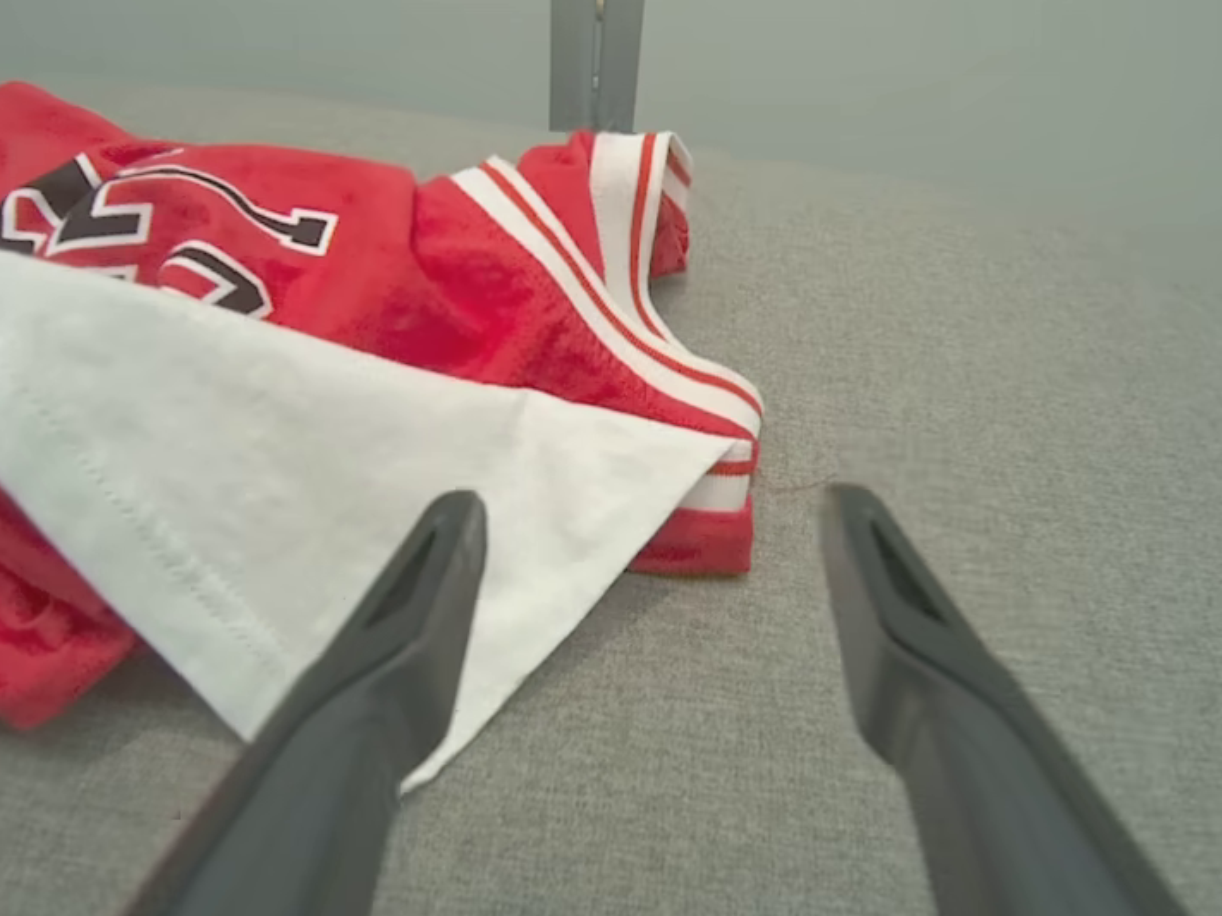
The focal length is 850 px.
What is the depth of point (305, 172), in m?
0.219
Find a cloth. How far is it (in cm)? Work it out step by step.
Pixel: (219, 454)
Opposite edges: (203, 698), (296, 333)
Size in the image = √((296 - 203)² + (698 - 333)²) = 377 px
Physical size ≈ 7.4 cm
Distance from the camera = focal length · physical size / size in the image = 850 · 7.4 / 377 = 16.7 cm
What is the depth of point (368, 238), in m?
0.206
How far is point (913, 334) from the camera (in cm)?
30.4
